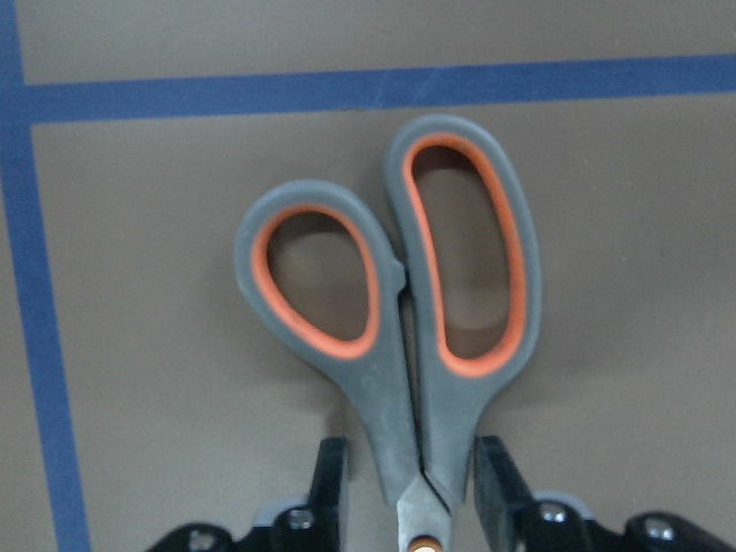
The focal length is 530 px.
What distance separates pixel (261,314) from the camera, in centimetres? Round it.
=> 14 cm or so.
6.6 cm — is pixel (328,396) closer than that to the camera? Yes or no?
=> no
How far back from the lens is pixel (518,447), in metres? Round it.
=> Maybe 0.16 m.
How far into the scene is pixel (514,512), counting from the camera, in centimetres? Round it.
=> It's roughly 12 cm from the lens.
